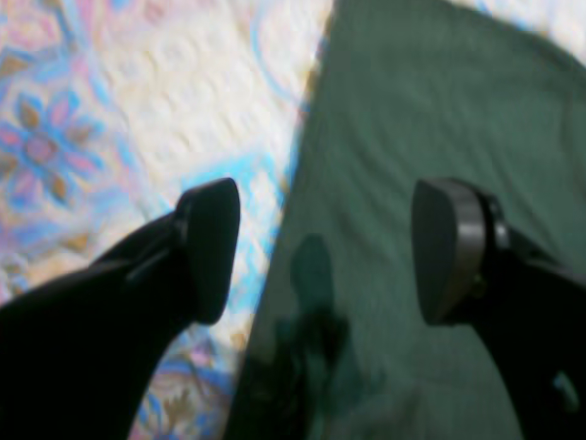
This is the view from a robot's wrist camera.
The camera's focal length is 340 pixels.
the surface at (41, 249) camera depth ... 8.5 inches
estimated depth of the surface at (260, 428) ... 7.9 inches
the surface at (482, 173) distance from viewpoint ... 8.8 inches
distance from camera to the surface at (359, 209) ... 8.6 inches
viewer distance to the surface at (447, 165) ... 8.8 inches
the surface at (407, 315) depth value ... 8.2 inches
